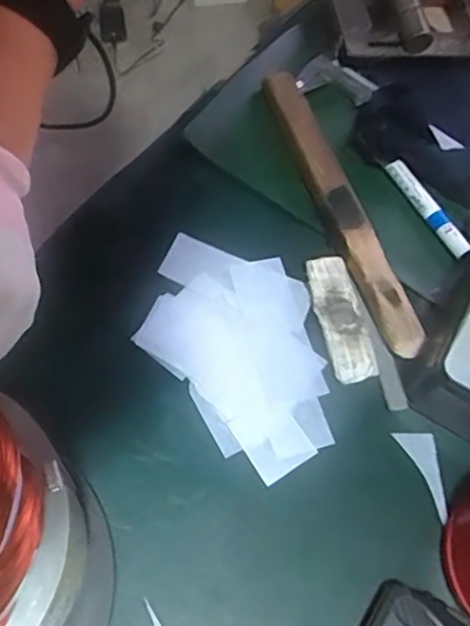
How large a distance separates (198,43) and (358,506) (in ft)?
4.826

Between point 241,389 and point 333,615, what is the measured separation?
0.520ft

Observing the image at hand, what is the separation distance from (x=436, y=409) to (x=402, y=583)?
123 mm

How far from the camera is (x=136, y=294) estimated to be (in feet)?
1.579

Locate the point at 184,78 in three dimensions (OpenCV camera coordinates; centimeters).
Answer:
(-13.2, -59.7, 156.2)

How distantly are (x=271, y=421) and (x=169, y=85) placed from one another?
1.298m

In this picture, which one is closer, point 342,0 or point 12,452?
point 12,452

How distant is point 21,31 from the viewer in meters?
0.288

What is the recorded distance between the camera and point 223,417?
45.6cm

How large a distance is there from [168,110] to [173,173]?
1.088 meters

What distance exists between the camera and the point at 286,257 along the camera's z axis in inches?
20.16

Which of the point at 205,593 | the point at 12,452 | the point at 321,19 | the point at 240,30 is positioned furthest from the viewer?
the point at 240,30

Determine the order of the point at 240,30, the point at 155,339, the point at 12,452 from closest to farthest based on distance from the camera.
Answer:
the point at 12,452 < the point at 155,339 < the point at 240,30

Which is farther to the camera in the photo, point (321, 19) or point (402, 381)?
point (321, 19)

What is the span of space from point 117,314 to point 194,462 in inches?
4.95

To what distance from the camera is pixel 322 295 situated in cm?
49.5

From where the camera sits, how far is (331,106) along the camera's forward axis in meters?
0.580

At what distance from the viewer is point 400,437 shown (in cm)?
46.8

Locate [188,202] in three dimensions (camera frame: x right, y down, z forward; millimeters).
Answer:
(-41, -95, 528)

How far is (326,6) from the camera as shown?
61.0cm

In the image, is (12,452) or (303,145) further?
(303,145)

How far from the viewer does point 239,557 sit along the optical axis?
0.419 m

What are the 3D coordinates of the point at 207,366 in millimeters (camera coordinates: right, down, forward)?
(-21, 40, 467)
